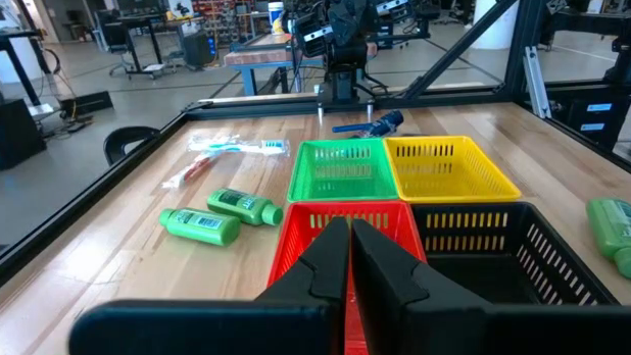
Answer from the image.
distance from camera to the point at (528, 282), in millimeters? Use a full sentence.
Looking through the camera, the point at (528, 282) is about 284 mm away.

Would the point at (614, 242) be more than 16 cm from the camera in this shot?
yes

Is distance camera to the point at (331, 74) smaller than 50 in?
yes

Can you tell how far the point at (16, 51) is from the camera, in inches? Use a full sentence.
The distance from the camera to the point at (16, 51) is 144.3 in.

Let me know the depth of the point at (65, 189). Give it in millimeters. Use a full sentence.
Seen from the camera, the point at (65, 189) lies at a depth of 2439 mm.

